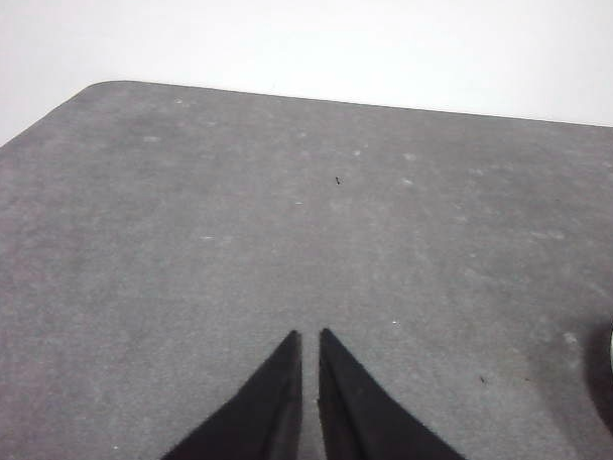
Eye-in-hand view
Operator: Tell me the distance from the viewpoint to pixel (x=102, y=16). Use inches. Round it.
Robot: 25 in
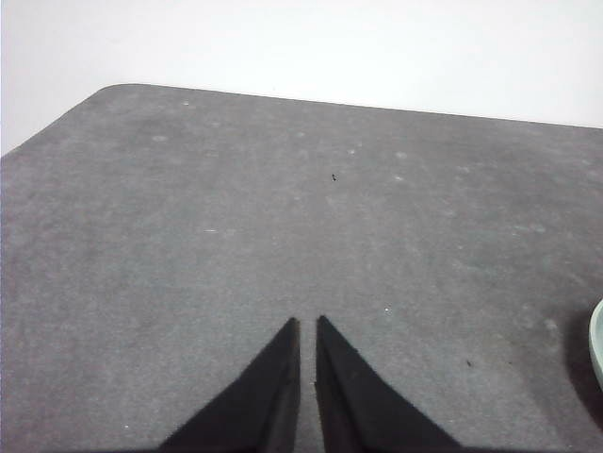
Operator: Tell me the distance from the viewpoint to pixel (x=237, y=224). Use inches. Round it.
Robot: 15 in
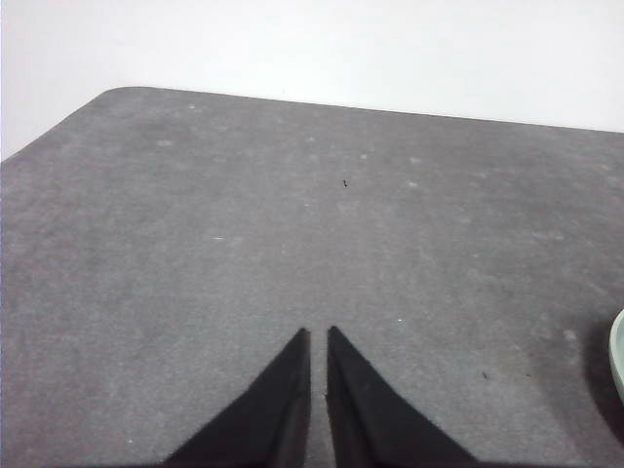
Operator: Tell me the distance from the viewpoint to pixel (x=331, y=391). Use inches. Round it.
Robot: 4 in
